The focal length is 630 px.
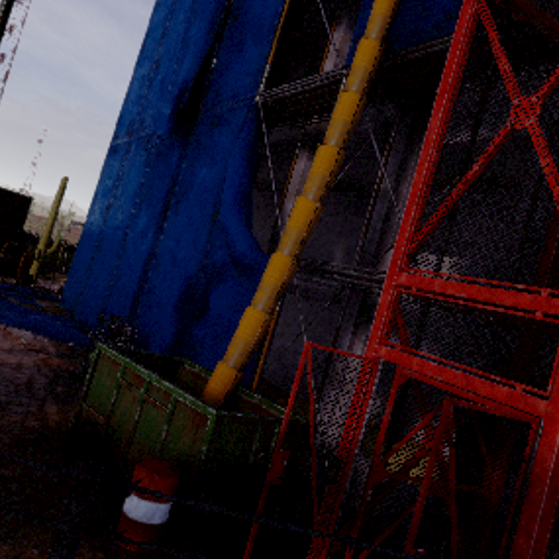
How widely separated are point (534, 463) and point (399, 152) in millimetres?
8689

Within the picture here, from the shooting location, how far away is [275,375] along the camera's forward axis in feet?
75.0

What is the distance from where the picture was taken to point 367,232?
42.7 feet

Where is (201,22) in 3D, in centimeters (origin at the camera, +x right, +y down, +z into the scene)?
(-269, -880, 2095)

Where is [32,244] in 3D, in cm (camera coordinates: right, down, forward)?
(-1952, -285, 4913)

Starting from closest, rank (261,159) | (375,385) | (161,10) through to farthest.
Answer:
(375,385) < (261,159) < (161,10)

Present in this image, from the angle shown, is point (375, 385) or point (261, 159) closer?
point (375, 385)

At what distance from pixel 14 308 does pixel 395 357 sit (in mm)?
18905

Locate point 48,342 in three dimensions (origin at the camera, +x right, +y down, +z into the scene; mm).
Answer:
(-7009, 1867, 19002)

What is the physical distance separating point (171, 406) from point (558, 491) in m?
5.04

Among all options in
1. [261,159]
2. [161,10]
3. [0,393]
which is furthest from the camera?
[161,10]

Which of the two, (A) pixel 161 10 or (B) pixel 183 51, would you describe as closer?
(B) pixel 183 51

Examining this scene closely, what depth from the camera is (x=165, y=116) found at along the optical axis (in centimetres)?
2096

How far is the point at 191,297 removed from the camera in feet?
52.1

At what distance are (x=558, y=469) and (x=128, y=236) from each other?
19.0m

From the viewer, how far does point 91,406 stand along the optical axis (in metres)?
10.4

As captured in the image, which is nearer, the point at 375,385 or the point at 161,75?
the point at 375,385

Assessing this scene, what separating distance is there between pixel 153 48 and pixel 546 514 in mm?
26453

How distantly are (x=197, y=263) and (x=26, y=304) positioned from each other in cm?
1205

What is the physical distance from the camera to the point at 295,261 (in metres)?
10.2

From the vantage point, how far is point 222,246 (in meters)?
14.9

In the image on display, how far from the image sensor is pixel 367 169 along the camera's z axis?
17967mm

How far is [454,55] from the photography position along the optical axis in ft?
25.3
